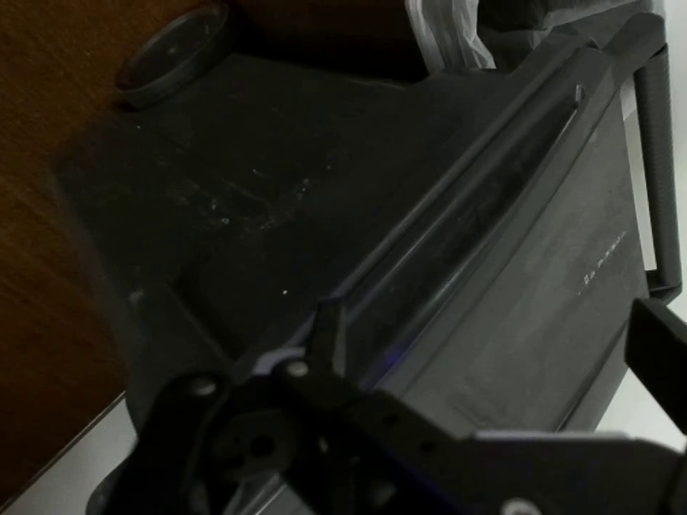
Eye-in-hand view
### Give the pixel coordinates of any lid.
(x=547, y=286)

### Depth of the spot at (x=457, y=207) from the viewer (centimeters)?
40.3

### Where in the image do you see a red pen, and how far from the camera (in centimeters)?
not in the image

